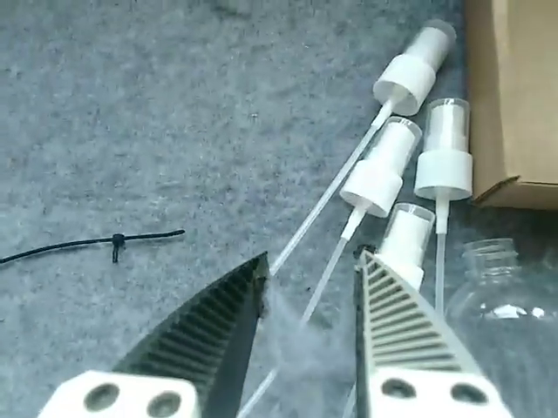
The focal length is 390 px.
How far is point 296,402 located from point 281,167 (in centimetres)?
10.6

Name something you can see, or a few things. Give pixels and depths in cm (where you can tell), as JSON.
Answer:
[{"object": "black cable", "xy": [119, 239]}, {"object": "loose spray tops", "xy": [384, 170], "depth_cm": 16.8}]

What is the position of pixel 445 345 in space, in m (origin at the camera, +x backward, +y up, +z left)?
(-0.087, -0.030, -0.037)

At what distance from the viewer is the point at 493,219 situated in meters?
0.172

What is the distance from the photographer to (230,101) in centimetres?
20.4

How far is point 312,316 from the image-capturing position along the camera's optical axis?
0.575 feet

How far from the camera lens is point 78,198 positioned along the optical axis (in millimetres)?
206

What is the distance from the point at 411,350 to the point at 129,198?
16.0 cm

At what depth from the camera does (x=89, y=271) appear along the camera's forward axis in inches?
7.75

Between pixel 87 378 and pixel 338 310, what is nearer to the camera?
pixel 87 378

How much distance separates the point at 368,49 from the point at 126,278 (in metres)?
0.165

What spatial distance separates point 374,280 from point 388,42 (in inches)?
5.30

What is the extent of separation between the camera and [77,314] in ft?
0.634

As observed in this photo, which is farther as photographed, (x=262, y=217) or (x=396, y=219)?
(x=262, y=217)

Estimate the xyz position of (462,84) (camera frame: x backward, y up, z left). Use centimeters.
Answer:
(-18.7, 5.9, -8.7)

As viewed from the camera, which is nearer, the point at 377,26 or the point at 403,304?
the point at 403,304

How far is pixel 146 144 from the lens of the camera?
0.207 m

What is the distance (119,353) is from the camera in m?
0.186
